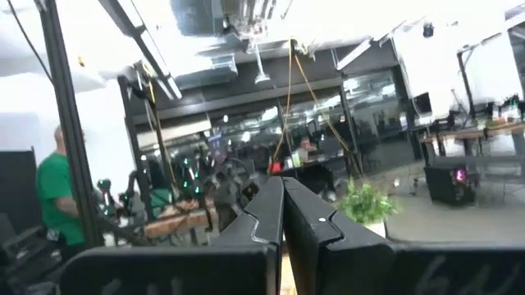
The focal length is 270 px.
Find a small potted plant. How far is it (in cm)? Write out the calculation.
Location: (367, 206)
Endpoints: (346, 195), (387, 216)
Span in pixels = sqrt((387 - 346)^2 + (216 - 195)^2) = 46 px
Real span ≈ 10.6 cm
Depth = focal length * real span / span in pixels = 270 * 10.6 / 46 = 62.2 cm
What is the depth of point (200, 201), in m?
2.10
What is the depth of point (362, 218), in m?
0.64
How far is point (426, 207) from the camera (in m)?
3.37
